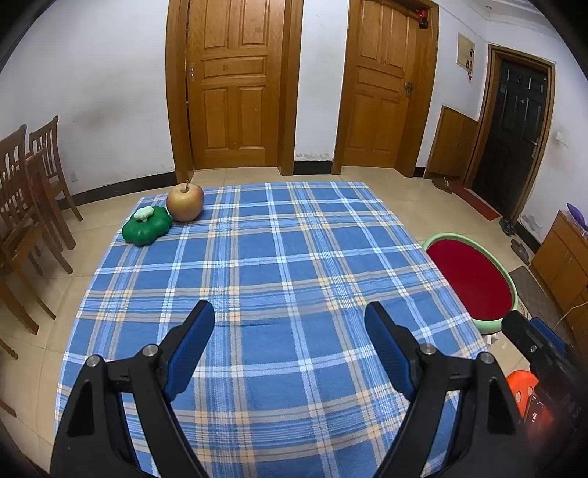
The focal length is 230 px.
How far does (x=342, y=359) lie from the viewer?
20.3 centimetres

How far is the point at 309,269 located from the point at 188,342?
0.763 feet

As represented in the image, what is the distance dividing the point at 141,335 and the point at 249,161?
1943mm

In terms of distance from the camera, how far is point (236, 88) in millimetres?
1506

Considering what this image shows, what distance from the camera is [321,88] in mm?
1430

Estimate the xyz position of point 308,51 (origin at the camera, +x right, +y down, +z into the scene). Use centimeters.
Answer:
(12.4, -140.3, 121.1)

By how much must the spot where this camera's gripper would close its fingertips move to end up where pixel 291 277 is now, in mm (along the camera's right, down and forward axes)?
(0, 9, 158)

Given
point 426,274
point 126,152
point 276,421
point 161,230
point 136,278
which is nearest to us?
point 276,421

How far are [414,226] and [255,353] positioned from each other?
4.972 feet

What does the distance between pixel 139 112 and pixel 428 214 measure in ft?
7.84

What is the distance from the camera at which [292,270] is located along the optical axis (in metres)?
0.30

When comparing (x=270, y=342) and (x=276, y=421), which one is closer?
(x=276, y=421)

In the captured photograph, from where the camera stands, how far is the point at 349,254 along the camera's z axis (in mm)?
327

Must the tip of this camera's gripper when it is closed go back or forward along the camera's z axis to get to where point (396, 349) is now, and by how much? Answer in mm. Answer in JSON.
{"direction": "back", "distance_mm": 57}

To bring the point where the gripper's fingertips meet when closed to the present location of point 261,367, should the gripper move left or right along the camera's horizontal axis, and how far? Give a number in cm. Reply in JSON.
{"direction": "left", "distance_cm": 2.9}

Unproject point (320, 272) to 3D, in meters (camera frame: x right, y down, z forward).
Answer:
(0.038, 0.039, 0.298)

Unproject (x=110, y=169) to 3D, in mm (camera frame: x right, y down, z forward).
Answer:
(-1565, -633, 1402)

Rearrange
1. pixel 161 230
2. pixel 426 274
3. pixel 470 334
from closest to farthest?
1. pixel 470 334
2. pixel 426 274
3. pixel 161 230

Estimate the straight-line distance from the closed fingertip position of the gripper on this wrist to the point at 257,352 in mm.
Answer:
111

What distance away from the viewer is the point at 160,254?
0.30 m

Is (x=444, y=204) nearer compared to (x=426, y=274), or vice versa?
(x=426, y=274)

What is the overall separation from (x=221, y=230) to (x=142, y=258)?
0.14 metres

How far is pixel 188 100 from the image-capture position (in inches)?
58.83

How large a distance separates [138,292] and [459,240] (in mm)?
606

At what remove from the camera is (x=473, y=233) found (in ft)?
4.64

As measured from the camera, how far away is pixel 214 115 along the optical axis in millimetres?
1630

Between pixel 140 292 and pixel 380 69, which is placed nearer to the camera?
pixel 140 292
